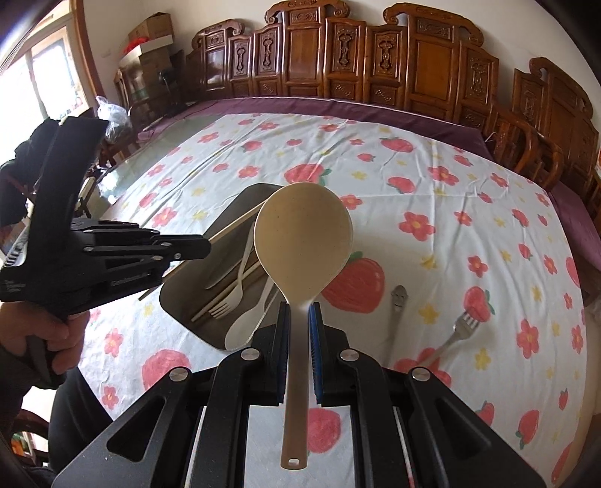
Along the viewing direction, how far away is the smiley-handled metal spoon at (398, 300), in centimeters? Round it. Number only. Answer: 24
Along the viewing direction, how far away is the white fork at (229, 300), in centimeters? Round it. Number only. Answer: 25
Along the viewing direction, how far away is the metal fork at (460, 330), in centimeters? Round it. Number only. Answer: 21
